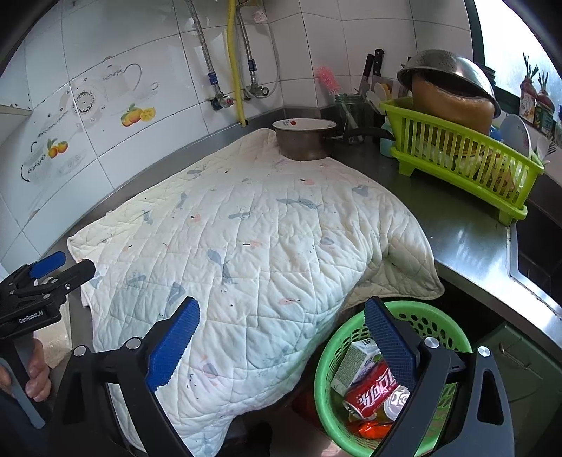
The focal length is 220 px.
distance from the quilted cloth seen at x=246, y=253 to the round green perforated basket seen at x=351, y=338?
a) 0.109 m b) 0.024 m c) 0.233 m d) 0.051 m
c)
Tell me if point x=327, y=161 is nearer to the camera than 1.2 m.
a) No b) Yes
b)
Let me check the distance from the metal pot seen at x=306, y=141 to the red cola can seen at x=369, y=390.
a) 0.309 m b) 0.575 m c) 0.089 m d) 0.166 m
b)
For this image, determine the depth of the metal pot seen at x=306, y=141.
a) 0.529 m b) 0.341 m c) 0.821 m
a)
Can you tell if the small drink carton seen at x=355, y=362 is more than 0.8 m away from the camera?
a) Yes b) No
b)
what is distance of the quilted cloth seen at x=246, y=253 to the camera
a) 0.080 m b) 0.169 m c) 0.361 m
c)
Depth of point x=266, y=96 minus depth of the red cola can seen at x=369, y=390?
a) 0.113 m b) 0.191 m c) 0.067 m d) 0.322 m
d)
How far is point x=396, y=82 from me, looking through this camera?
a) 1.030 m b) 0.523 m
b)
